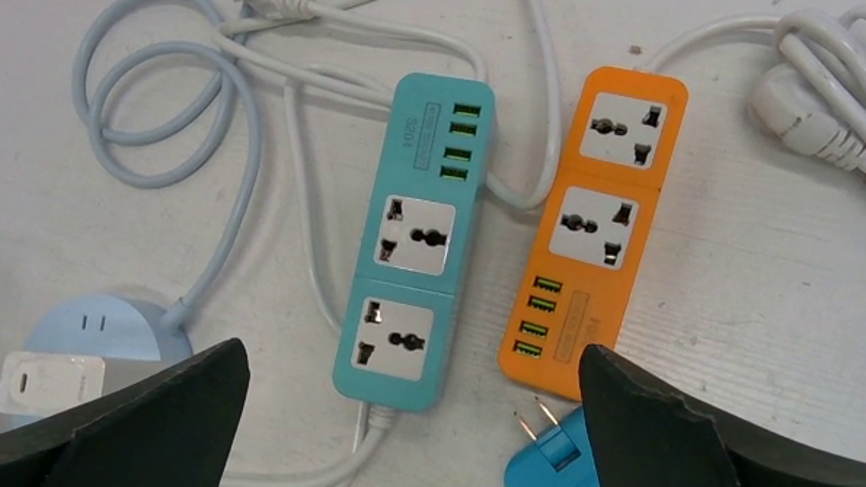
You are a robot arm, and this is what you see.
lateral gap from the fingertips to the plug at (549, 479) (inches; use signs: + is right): 2.3
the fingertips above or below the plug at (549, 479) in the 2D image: above
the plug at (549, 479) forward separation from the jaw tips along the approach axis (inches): 0.7
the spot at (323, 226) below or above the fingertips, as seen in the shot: above
